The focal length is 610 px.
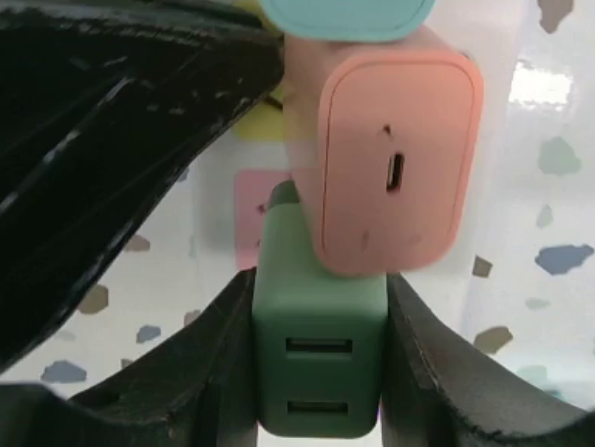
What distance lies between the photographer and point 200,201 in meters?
0.196

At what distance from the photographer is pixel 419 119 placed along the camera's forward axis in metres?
0.096

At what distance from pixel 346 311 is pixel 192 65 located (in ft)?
0.175

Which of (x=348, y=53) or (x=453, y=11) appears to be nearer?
(x=348, y=53)

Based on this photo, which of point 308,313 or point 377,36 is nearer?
point 377,36

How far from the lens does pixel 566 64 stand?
0.165 meters

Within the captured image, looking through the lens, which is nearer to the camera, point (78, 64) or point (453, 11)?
point (78, 64)

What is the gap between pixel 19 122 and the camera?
94 millimetres

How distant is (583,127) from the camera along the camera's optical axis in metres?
0.175

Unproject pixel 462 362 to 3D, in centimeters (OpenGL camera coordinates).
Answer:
(2.4, -2.1, -8.9)

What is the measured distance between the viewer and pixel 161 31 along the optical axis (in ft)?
0.341

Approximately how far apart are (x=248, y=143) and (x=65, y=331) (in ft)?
0.347

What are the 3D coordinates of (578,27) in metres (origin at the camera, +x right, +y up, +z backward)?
(0.076, 0.053, -0.160)

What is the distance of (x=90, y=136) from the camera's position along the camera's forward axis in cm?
10.4

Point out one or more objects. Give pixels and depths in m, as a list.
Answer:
- green plug [317, 367]: 0.112 m

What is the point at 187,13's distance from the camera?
0.363 feet

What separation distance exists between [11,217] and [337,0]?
0.061 metres

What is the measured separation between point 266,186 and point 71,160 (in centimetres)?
9.3
